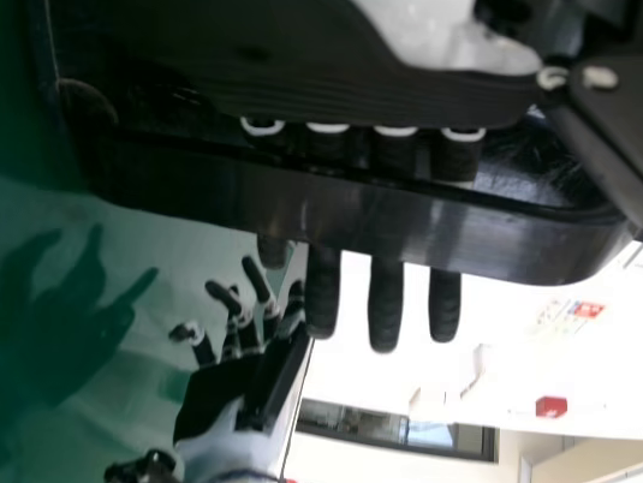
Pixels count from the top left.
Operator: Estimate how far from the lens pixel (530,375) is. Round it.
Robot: 45 in
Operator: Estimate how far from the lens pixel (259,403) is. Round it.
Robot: 11 in
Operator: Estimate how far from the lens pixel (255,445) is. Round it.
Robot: 10 in
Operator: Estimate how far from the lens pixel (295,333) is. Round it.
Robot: 12 in
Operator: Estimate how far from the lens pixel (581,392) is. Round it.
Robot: 45 in
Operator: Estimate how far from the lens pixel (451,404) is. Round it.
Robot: 49 in
